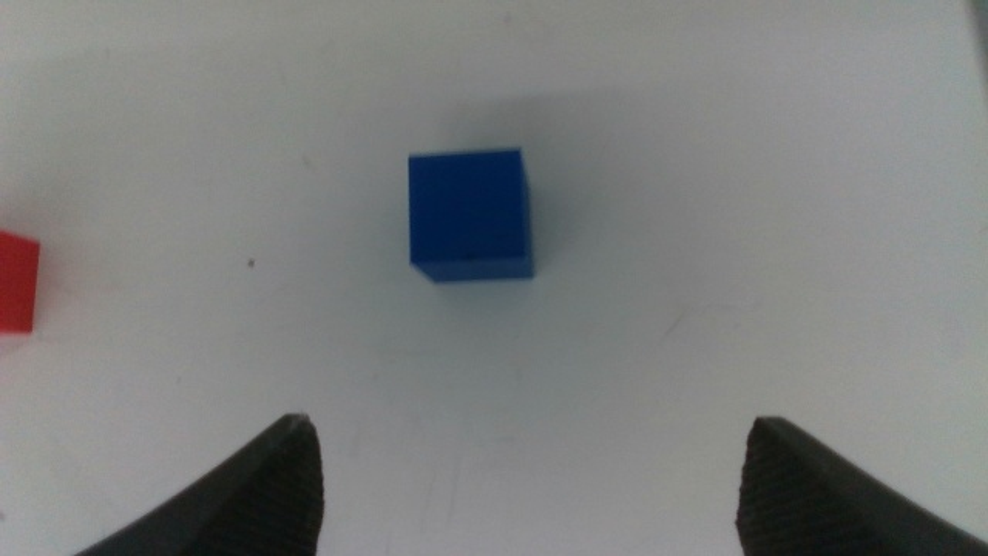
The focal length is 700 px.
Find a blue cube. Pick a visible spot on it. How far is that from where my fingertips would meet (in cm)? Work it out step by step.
Where the fingertips would meet: at (526, 469), depth: about 11.9 cm
Blue cube: at (468, 186), depth: about 30.3 cm
Ahead = object depth - fingertip depth = 30.3 - 11.9 = 18.4 cm
Right of the fingertips: about -1.4 cm
Down from the fingertips: about -7.4 cm
Straight-line distance = sqrt(ahead^2 + right^2 + down^2) = sqrt(18.4^2 + (-1.4)^2 + (-7.4)^2) = 19.9 cm
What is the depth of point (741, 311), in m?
0.326
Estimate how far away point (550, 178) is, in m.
0.351
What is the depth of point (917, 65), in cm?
33.9
